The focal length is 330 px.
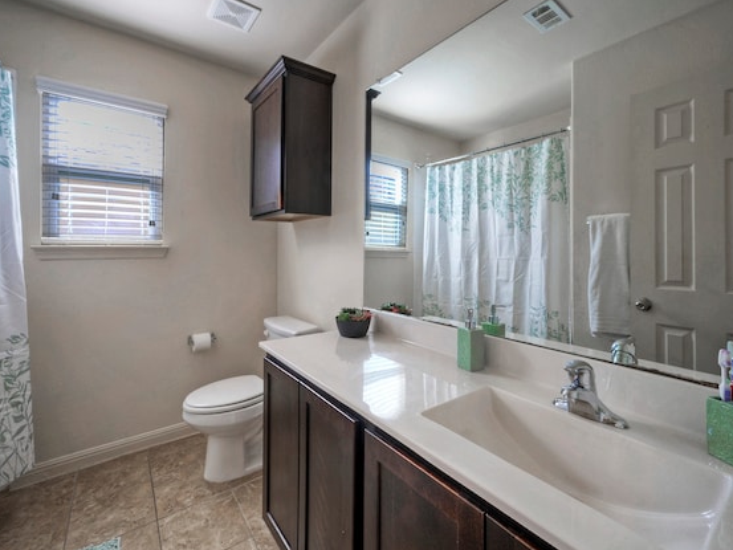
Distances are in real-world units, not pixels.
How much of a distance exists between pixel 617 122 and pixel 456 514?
101 centimetres

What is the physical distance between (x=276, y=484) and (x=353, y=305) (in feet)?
2.93

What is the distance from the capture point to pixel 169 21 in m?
1.82

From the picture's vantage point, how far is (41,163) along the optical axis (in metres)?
1.71

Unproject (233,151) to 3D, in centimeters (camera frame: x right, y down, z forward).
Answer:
(-96, -89, 234)

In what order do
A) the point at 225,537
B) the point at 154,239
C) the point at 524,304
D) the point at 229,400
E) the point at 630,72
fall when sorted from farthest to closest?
the point at 154,239 → the point at 229,400 → the point at 225,537 → the point at 524,304 → the point at 630,72

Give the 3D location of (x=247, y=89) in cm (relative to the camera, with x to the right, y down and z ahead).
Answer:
(-88, -136, 239)

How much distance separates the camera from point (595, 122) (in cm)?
95

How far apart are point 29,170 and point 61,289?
0.66 meters

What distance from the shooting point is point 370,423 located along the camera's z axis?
85cm

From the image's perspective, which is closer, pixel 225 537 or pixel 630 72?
pixel 630 72

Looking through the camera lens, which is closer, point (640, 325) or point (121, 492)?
point (640, 325)

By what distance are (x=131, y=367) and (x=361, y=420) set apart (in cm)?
187

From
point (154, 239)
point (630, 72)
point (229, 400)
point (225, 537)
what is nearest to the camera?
point (630, 72)

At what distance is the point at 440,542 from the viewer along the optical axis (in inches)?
26.1

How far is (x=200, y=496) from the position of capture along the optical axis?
1.69m

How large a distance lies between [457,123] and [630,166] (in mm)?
649

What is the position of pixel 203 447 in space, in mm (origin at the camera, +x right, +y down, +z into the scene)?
(-1071, 1121, 2125)

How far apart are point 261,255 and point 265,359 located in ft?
4.20

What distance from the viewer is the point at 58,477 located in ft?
5.83

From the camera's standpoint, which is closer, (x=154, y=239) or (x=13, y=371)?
(x=13, y=371)

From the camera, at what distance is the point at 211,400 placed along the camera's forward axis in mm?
1745

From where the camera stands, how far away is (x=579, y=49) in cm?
98
